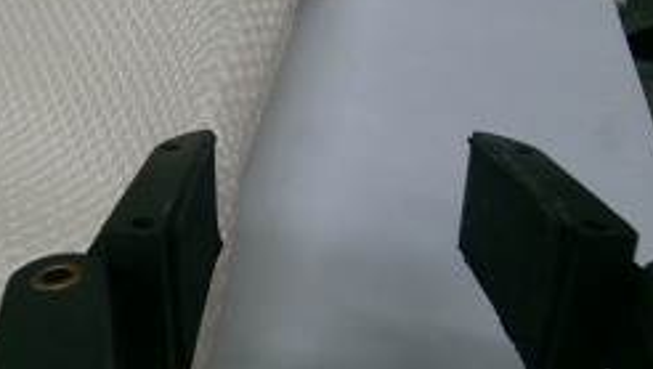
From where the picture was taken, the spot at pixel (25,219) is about 0.138 m away.
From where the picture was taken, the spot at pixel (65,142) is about 0.154 m away.
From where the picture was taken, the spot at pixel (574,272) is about 0.074 m away.
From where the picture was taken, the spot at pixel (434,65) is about 0.178 m away.
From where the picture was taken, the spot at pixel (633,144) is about 0.160 m away.
